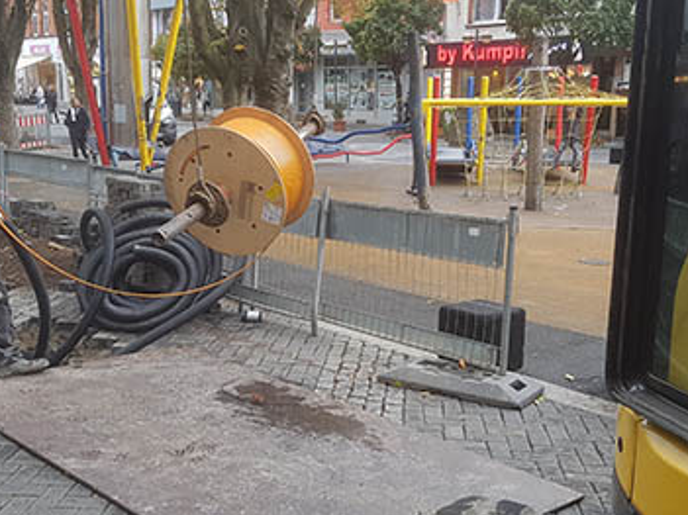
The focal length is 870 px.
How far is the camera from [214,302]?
691cm

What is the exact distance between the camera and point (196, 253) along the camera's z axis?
690 cm

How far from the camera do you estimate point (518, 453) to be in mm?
4705

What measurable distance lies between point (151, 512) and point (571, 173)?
1803 cm

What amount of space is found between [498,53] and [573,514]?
29.7m

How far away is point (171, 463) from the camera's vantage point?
4.40 metres

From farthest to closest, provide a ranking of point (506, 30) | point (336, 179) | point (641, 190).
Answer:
point (506, 30)
point (336, 179)
point (641, 190)

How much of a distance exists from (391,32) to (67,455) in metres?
33.0

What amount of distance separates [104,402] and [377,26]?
107 ft

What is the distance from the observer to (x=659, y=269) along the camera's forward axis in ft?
6.87

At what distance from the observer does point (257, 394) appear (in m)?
5.37

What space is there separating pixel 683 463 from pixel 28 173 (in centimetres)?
975

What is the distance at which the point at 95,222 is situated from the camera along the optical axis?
7.08m

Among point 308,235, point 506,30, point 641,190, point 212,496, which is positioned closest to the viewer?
point 641,190

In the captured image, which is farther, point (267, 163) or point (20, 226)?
point (20, 226)

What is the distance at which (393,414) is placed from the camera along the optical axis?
5229 millimetres

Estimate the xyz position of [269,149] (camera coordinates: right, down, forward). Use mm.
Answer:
(-399, -579, 4661)

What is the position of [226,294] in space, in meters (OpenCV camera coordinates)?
(-0.99, 0.31, 7.34)

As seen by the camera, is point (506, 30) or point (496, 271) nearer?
point (496, 271)

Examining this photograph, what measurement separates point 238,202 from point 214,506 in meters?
1.58

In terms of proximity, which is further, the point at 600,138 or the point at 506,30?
the point at 506,30

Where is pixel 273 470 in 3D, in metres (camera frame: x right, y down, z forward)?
(-0.35, 1.06, 4.32)

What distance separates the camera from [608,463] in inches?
181
